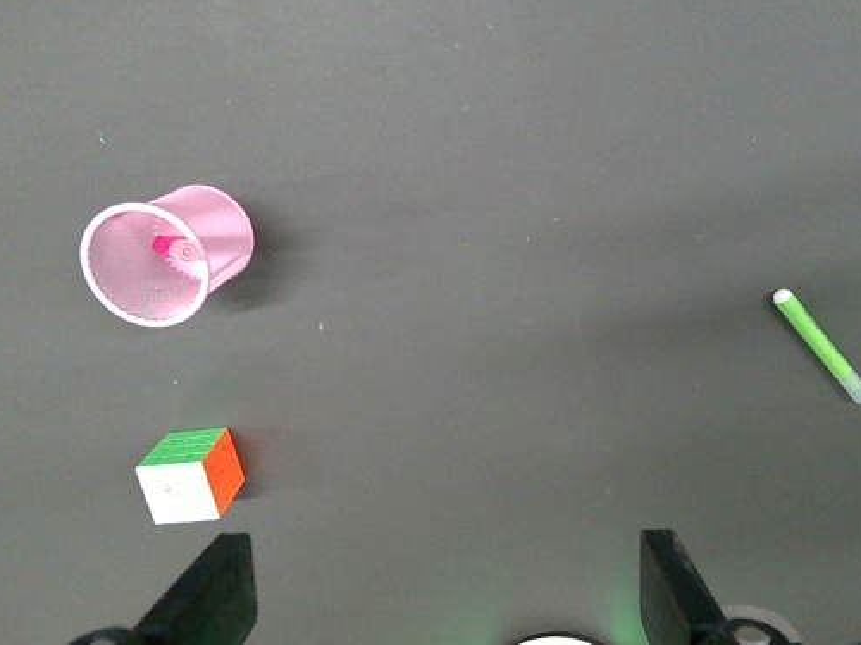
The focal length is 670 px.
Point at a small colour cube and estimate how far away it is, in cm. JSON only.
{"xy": [193, 477], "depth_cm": 56.9}
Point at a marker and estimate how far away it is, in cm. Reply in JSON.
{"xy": [786, 301], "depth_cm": 53.9}
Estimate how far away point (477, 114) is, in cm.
50.8
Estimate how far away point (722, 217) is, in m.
0.53
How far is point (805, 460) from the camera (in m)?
0.61
